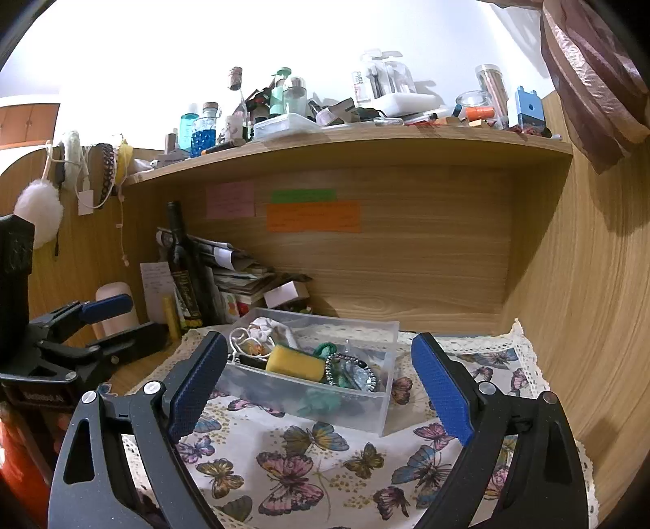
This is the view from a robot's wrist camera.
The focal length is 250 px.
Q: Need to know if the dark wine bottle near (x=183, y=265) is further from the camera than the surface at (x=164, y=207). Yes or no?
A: no
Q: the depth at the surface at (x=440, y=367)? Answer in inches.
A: The surface at (x=440, y=367) sits about 3.3 in away.
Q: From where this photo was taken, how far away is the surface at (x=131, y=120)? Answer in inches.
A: Its depth is about 24.4 in.
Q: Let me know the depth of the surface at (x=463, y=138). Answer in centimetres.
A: Depth: 21.0 cm.
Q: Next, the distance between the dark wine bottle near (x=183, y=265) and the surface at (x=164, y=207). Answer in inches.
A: It's about 8.5 in.
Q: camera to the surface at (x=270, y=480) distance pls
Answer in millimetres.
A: 187 mm, roughly.
